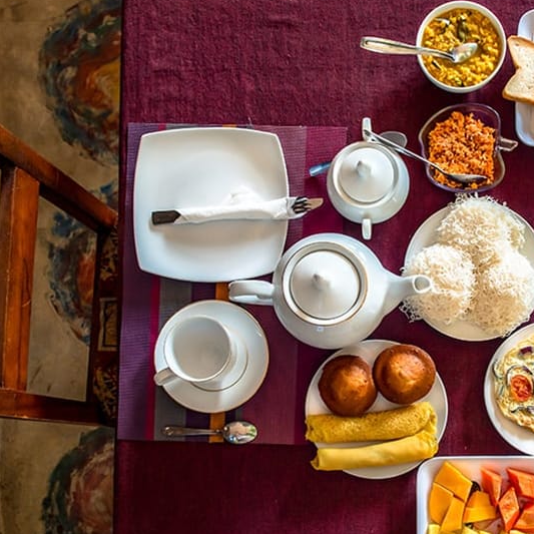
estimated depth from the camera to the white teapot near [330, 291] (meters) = 1.3
